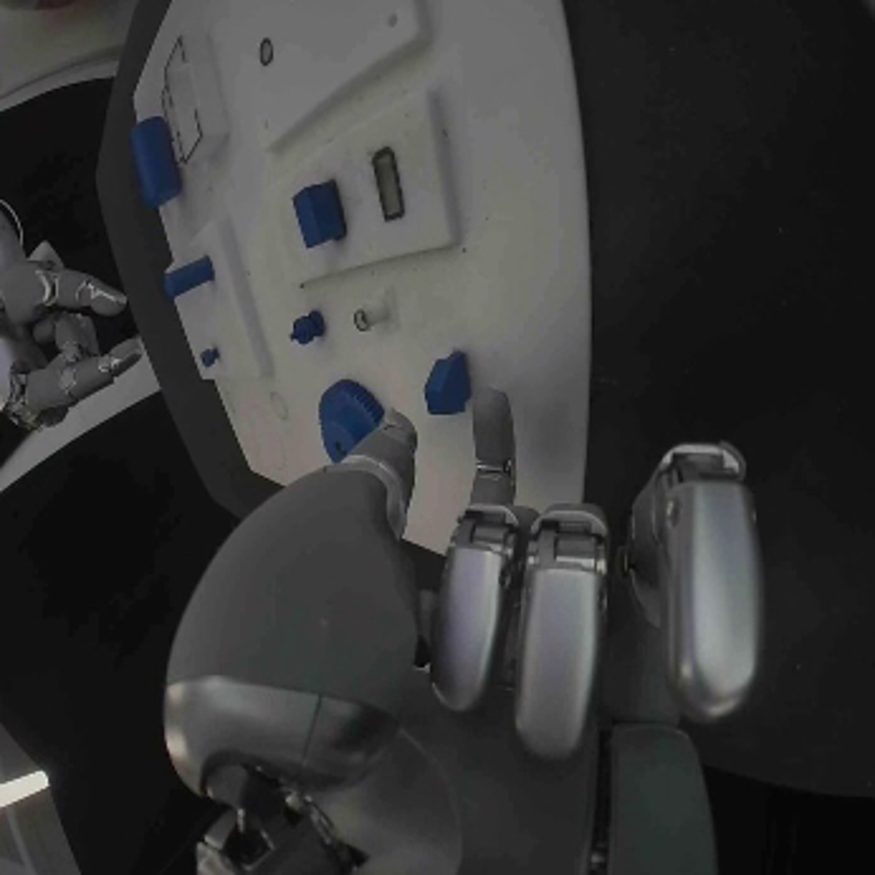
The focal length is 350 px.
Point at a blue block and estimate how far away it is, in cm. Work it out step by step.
Position in the image: (317, 208)
Edges: (312, 185), (328, 241)
Size in pixels = √((328 - 312)² + (241 - 185)²) = 58 px
Physical size ≈ 2.2 cm
Depth = focal length · physical size / size in pixels = 350 · 2.2 / 58 = 13.3 cm
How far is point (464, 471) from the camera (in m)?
0.183
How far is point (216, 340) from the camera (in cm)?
26.6
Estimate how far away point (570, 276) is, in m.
0.106
